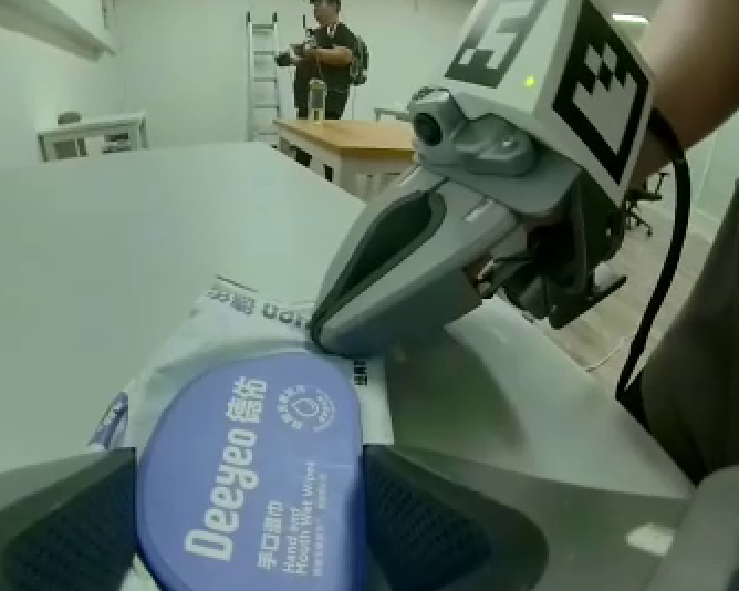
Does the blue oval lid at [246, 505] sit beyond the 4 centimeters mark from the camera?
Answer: Yes
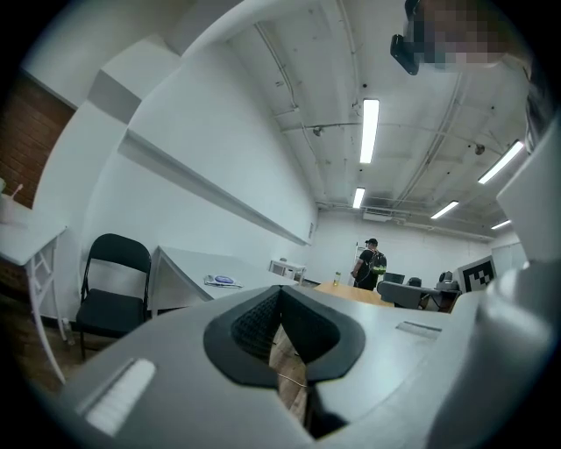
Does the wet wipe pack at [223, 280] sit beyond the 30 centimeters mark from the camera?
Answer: Yes
